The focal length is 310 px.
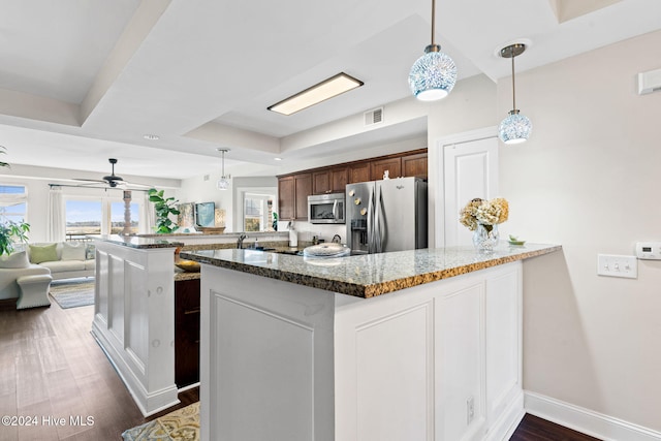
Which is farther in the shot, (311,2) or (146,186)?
(146,186)

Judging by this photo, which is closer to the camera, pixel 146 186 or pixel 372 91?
pixel 372 91

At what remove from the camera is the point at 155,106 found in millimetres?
2793

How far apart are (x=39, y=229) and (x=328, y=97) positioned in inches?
329

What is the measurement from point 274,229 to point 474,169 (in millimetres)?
4617

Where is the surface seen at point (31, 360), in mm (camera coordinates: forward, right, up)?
(2840, -2762, -1297)

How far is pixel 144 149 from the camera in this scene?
5.58 m

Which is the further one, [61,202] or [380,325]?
[61,202]

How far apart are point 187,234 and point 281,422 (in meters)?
3.09

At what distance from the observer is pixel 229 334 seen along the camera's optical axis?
1291 millimetres

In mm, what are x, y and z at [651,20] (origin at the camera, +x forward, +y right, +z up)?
(1612, 1682, 1051)

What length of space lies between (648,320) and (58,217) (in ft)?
34.3

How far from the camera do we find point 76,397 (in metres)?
2.26

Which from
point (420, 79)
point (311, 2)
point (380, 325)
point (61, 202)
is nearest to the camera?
point (380, 325)

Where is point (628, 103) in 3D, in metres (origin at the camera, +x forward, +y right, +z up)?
(1.77, 1.71, 0.67)

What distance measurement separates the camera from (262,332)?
44.1 inches

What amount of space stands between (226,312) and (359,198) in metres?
2.68

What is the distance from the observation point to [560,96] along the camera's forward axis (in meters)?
2.01

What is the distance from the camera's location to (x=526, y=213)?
2166mm

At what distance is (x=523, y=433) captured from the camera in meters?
1.87

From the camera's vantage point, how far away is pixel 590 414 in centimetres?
188

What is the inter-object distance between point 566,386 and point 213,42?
10.1ft

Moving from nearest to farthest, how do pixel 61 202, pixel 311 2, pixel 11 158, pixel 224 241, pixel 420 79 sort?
pixel 420 79, pixel 311 2, pixel 224 241, pixel 11 158, pixel 61 202
